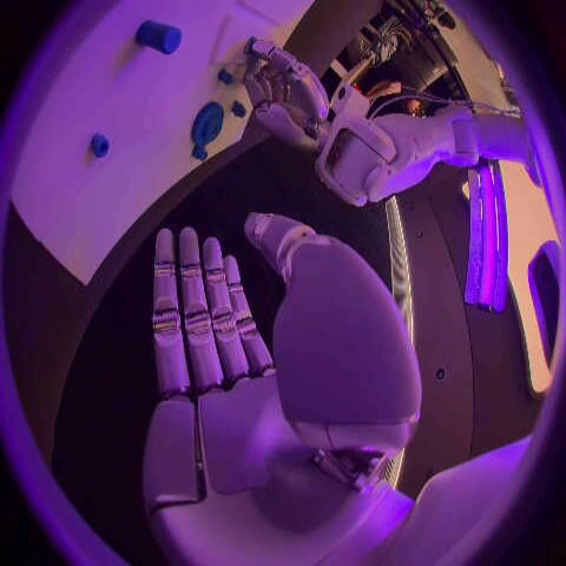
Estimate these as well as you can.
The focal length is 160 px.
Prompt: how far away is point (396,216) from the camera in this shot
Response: 1816mm

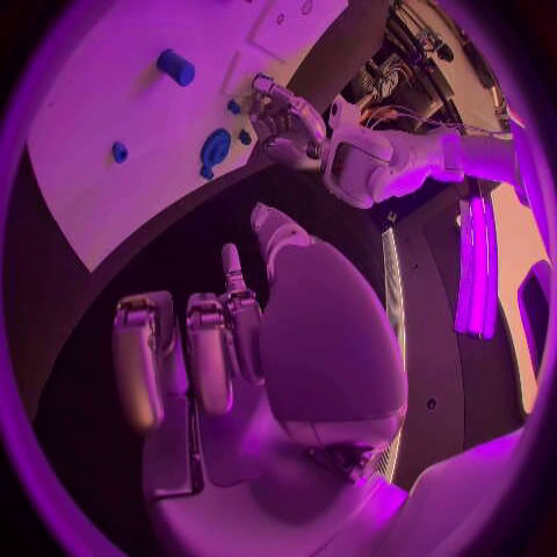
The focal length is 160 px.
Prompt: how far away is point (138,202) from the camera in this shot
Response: 159mm

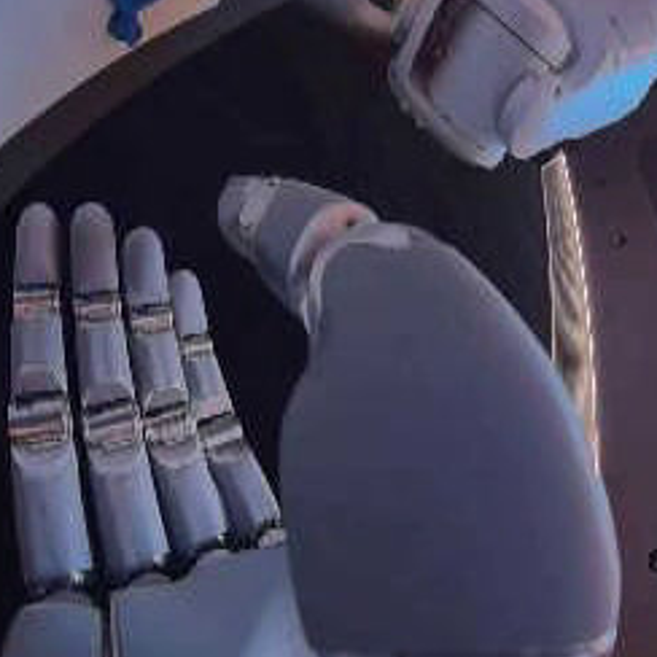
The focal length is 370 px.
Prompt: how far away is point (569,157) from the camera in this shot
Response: 2116mm

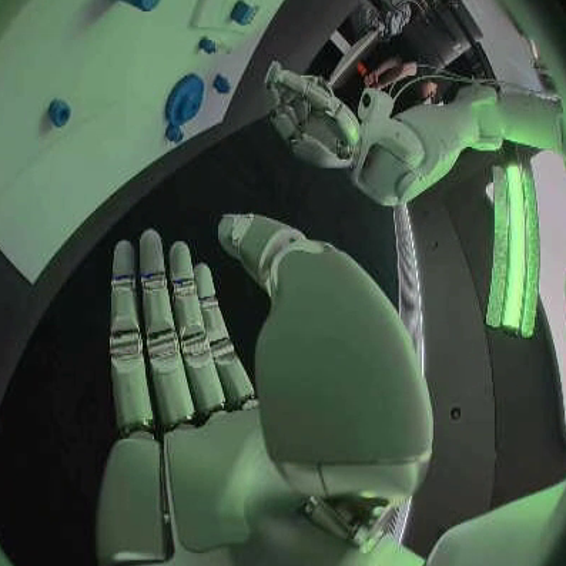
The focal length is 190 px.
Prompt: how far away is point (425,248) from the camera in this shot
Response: 1634mm

